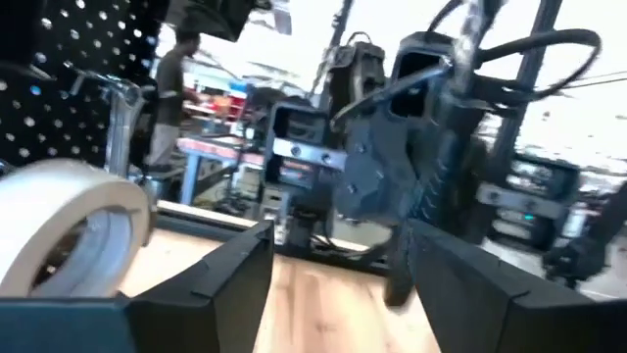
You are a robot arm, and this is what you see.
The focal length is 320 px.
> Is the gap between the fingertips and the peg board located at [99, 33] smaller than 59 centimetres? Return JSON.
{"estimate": true}
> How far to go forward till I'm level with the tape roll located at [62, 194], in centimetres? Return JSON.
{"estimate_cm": 5.8}
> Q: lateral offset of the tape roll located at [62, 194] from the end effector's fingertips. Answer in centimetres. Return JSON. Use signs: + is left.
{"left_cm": 14.6}
